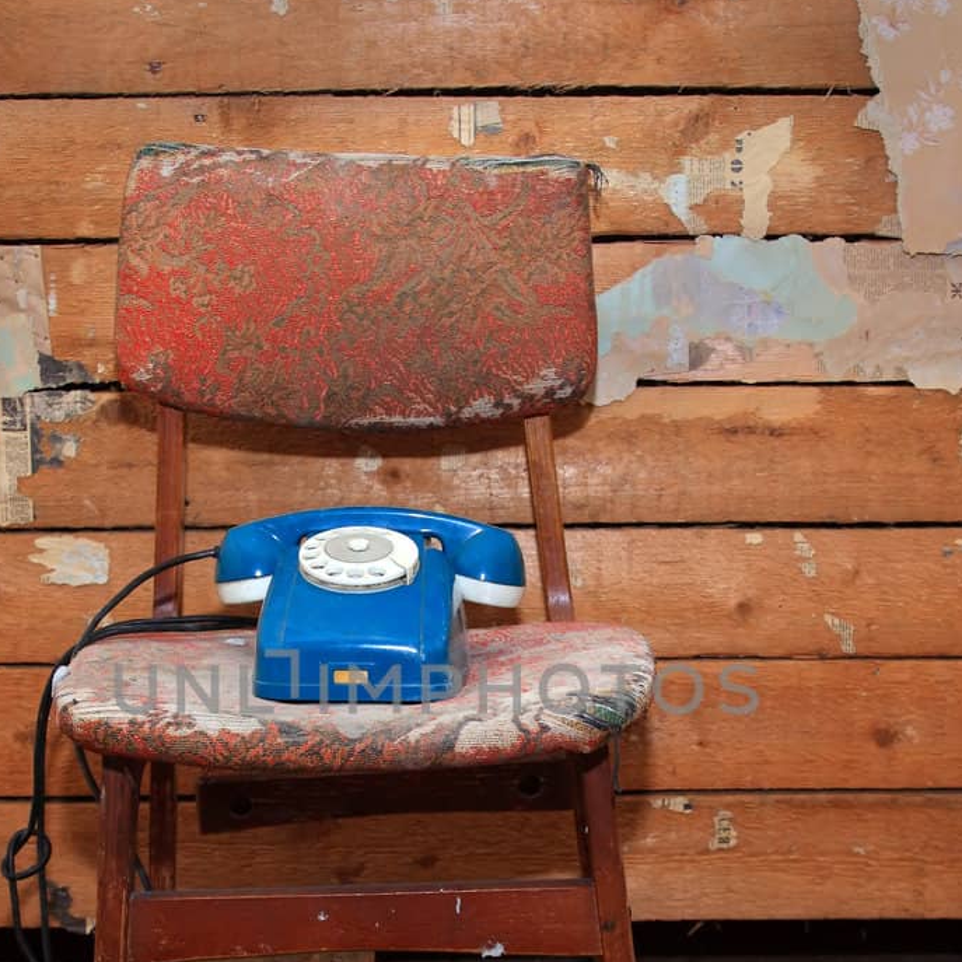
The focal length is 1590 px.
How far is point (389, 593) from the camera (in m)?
1.243
